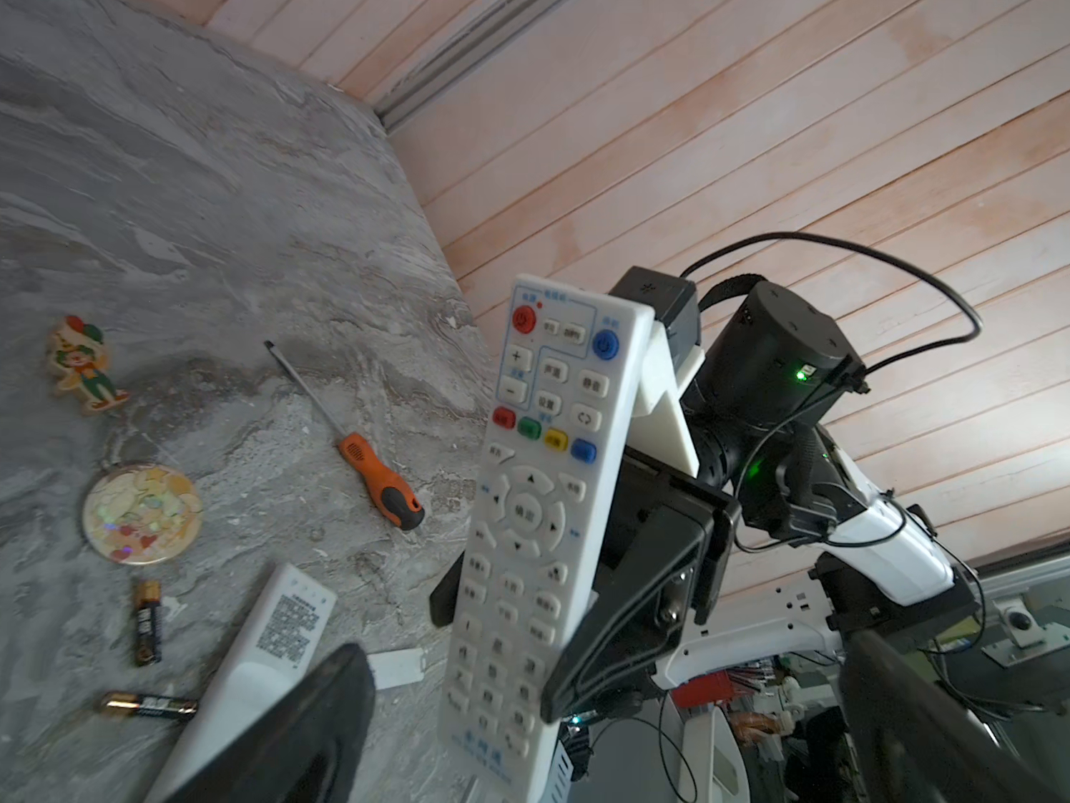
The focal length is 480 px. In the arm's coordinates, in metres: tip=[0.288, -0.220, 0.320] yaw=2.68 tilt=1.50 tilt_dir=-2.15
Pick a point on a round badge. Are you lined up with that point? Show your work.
Round badge: at (140, 518)
Where the gripper would land, going straight down: left of the picture
Error right in the picture: about -0.035 m, after correcting for the viewing angle (in raw pixels, the point is right of the landing spot)
Error up in the picture: about 0.149 m
Picture right, in the arm's axes = (cos(yaw), sin(yaw)) = (cos(2.68), sin(2.68)) = (-0.895, 0.445)
Picture up, in the arm's axes = (-sin(yaw), cos(yaw)) = (-0.445, -0.895)
Move = error right * picture right + error up * picture up = -0.035 * (-0.895, 0.445) + 0.149 * (-0.445, -0.895) = (-0.035, -0.149) m
Target = tip + move = (0.288, -0.220) + (-0.035, -0.149) = (0.253, -0.369) m
Length of the move = sqrt((-0.035)^2 + (-0.149)^2) = 0.153 m
Lined up (within 0.02 m)? 0.153 >= 0.02, so no
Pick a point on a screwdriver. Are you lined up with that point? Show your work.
Screwdriver: at (393, 497)
Where the gripper would land, going straight down: left of the picture
Error right in the picture: about 0.100 m
Error up in the picture: about 0.268 m
Picture right, in the arm's axes = (cos(yaw), sin(yaw)) = (cos(2.68), sin(2.68)) = (-0.895, 0.445)
Picture up, in the arm's axes = (-sin(yaw), cos(yaw)) = (-0.445, -0.895)
Move = error right * picture right + error up * picture up = 0.100 * (-0.895, 0.445) + 0.268 * (-0.445, -0.895) = (-0.209, -0.195) m
Target = tip + move = (0.288, -0.220) + (-0.209, -0.195) = (0.079, -0.415) m
Length of the move = sqrt((-0.209)^2 + (-0.195)^2) = 0.286 m
Lined up (within 0.02 m)? 0.286 >= 0.02, so no
